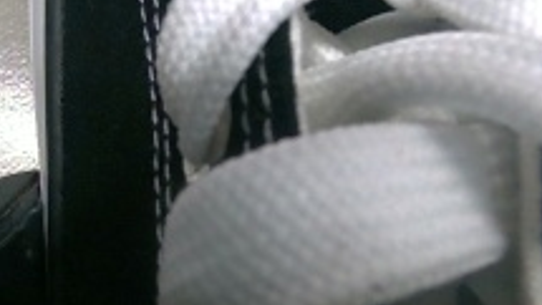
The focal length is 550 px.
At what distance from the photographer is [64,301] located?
0.269 feet

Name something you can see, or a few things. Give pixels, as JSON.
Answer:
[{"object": "laces", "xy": [399, 200]}]

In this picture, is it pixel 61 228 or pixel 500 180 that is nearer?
pixel 500 180

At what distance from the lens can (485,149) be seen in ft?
0.198

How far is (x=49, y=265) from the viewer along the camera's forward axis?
0.084 metres

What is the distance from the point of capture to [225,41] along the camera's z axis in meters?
0.063

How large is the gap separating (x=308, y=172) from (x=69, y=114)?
0.044 m

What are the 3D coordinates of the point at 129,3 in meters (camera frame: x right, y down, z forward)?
(-0.020, -0.021, 0.079)

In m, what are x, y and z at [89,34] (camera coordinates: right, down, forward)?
(-0.027, -0.018, 0.081)

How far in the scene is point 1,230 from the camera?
79 mm

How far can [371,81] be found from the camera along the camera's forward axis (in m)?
0.062

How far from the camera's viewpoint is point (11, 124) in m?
0.296

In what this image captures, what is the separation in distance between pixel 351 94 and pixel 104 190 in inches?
1.58

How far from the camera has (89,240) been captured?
0.081 m

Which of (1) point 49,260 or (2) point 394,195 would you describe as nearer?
(2) point 394,195

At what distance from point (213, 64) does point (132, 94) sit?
0.067ft
